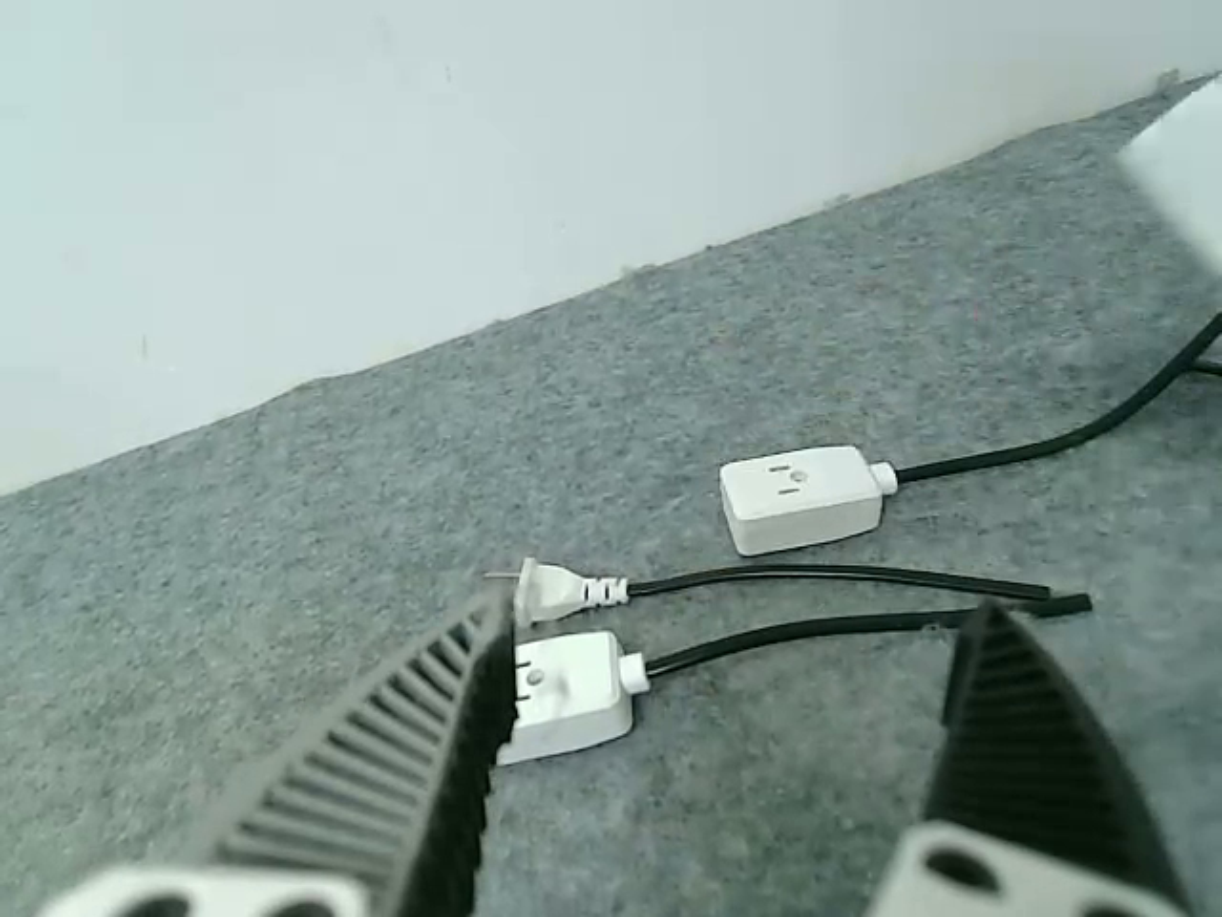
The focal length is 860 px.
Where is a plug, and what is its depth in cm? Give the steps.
Pixel: (799, 497)
Opposite edges: (724, 511), (897, 482)
Apparent size = sqrt((897 - 724)^2 + (511 - 482)^2) = 175 px
Physical size ≈ 5.8 cm
Depth = focal length * physical size / apparent size = 860 * 5.8 / 175 = 28.5 cm
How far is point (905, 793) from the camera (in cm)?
22.2
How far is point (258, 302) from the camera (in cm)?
44.8
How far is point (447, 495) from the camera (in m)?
0.366
